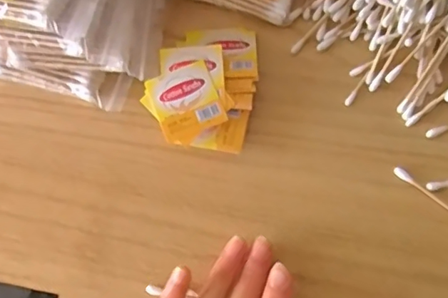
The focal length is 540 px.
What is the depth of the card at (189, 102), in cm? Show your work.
Edges: (150, 79), (188, 144)
True span ≈ 4.6 cm
Span in the image = √((188 - 150)² + (144 - 79)²) = 75 px
Distance = focal length · true span / span in the image = 540 · 4.6 / 75 = 33.1 cm
